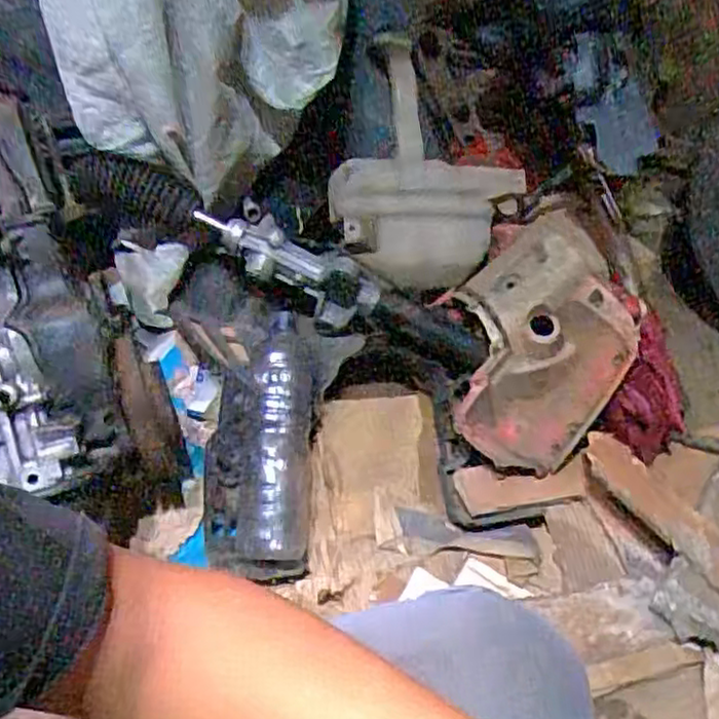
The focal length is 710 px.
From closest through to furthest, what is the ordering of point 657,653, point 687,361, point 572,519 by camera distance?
point 657,653 → point 572,519 → point 687,361

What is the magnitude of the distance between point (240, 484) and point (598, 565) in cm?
46.8

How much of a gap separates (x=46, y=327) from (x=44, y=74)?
341 millimetres

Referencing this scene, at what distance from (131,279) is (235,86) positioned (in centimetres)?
31.0

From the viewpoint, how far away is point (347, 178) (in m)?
0.985

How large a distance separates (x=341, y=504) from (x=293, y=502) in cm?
7.5

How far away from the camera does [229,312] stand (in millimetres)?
1002

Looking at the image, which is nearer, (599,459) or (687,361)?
(599,459)

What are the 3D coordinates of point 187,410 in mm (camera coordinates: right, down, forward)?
(-234, 69, 965)

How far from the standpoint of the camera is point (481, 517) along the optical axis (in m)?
0.929

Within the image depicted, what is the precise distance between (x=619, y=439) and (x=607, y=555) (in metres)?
0.155

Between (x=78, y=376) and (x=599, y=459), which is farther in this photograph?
(x=599, y=459)

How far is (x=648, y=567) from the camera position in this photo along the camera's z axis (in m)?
0.889

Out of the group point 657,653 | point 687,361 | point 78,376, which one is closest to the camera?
point 78,376

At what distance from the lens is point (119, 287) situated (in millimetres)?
1010

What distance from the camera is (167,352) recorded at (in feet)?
3.298

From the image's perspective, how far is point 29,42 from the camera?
0.806 meters

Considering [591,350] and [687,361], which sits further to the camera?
[687,361]

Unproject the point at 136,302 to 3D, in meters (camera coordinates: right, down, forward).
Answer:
(-0.318, -0.081, 1.011)

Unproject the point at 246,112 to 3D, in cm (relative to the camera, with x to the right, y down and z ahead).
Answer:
(-14.0, -30.6, 87.8)

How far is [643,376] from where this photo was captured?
0.980 meters

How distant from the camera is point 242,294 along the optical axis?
98.4 centimetres

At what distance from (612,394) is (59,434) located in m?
0.696
